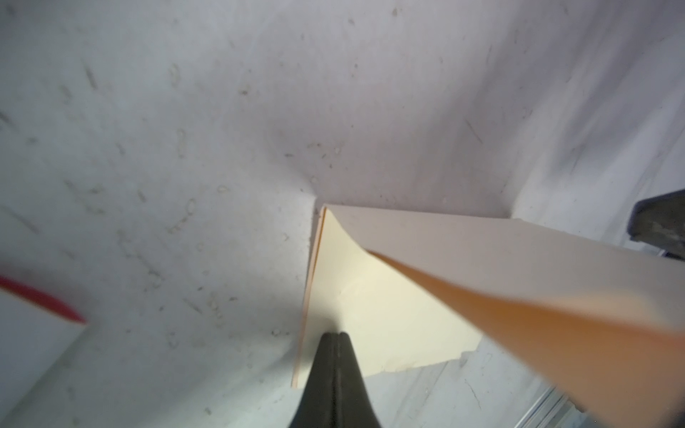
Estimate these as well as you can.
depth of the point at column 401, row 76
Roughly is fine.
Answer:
80 mm
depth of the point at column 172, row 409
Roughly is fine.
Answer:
80 mm
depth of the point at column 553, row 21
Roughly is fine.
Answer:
99 mm
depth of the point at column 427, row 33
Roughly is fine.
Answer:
79 mm
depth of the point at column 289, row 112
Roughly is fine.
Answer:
69 mm
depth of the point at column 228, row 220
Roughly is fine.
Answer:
71 mm
